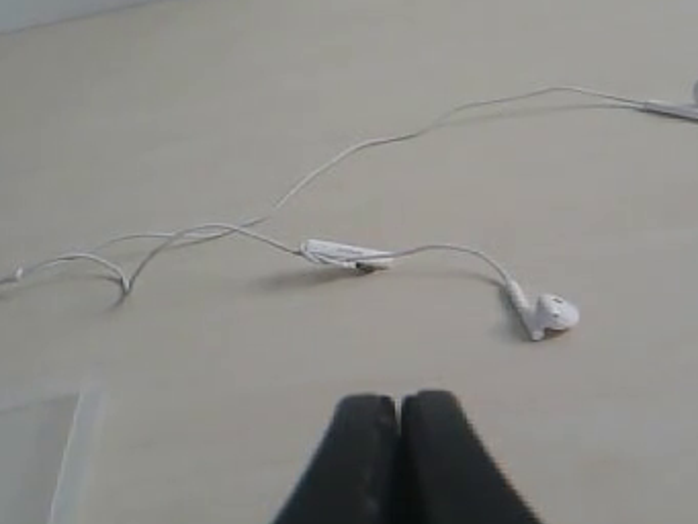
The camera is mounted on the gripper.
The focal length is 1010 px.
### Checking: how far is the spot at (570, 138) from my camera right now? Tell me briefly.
Roughly 0.466 metres from the viewpoint.

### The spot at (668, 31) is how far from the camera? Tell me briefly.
Approximately 0.517 metres.

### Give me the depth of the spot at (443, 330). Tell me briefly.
0.388 metres, roughly.

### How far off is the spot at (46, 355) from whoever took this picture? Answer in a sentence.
The spot at (46, 355) sits about 0.437 metres away.

